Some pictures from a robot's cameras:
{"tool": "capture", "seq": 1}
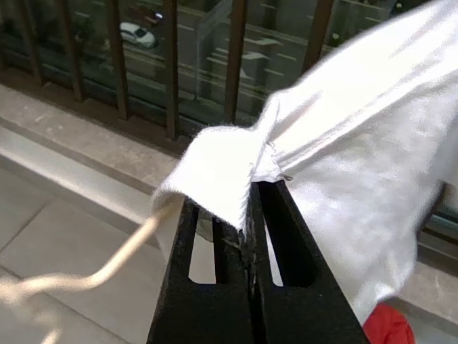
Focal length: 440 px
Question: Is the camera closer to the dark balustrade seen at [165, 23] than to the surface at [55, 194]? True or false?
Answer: True.

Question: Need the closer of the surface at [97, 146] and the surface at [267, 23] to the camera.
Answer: The surface at [267, 23] is the nearer one.

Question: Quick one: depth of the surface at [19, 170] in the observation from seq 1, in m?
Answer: It's about 1.254 meters away.

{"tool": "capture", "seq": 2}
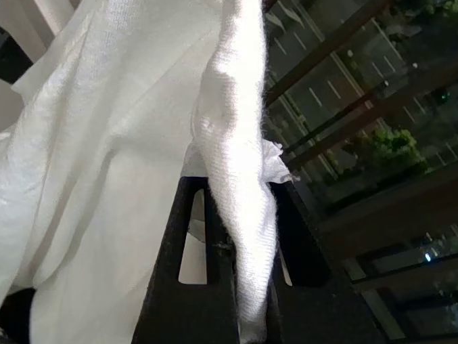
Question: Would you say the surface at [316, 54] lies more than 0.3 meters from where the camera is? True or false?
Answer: True.

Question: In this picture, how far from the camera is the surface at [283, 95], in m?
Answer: Around 0.830 meters.

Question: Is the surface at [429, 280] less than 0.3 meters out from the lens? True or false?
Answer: False.

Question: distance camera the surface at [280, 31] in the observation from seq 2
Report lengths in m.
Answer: Depth: 0.798 meters.

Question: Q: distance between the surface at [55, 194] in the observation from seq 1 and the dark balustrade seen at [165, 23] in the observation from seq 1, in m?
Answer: Looks like 0.679 meters.

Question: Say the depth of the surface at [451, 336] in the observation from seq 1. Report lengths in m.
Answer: The depth is 0.876 meters.

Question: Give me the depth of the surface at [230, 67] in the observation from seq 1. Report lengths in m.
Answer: Approximately 0.797 meters.

